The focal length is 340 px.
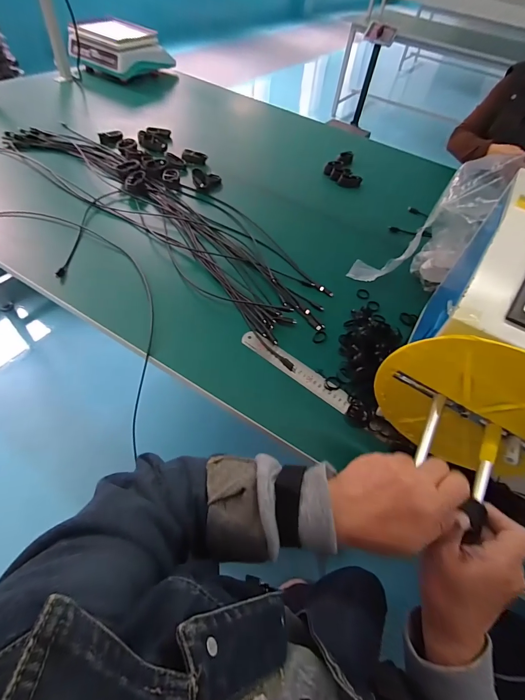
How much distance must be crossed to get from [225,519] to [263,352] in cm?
34.0

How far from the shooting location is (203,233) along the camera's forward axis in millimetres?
787

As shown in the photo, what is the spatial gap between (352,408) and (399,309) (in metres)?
0.281

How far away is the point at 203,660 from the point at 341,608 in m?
0.512

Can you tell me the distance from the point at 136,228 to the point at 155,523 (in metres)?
0.686

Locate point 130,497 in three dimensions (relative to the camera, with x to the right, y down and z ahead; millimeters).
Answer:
(-106, 119, 270)

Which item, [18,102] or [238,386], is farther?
[18,102]

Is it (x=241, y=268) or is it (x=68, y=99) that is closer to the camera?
(x=241, y=268)

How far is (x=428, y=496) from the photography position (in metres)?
0.268

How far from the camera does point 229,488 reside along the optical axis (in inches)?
11.47

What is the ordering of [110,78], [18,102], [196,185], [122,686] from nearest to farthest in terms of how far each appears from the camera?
[122,686], [196,185], [18,102], [110,78]

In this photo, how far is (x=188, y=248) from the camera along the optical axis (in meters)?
0.749

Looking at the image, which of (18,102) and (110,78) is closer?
(18,102)

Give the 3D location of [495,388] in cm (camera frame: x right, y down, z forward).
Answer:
(22.5, 3.7, 32.4)

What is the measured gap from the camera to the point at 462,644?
0.260 m

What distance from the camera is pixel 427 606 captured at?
0.279 m

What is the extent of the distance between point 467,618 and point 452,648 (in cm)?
2.6

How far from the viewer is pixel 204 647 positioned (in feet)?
0.576

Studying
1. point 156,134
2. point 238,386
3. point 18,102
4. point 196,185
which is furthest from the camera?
point 18,102

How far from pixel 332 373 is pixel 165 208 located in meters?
0.601

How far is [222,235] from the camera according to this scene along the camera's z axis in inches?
31.05

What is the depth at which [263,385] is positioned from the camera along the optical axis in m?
0.568

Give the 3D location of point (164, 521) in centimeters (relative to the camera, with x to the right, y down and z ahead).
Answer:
(-8.1, 14.1, 27.6)
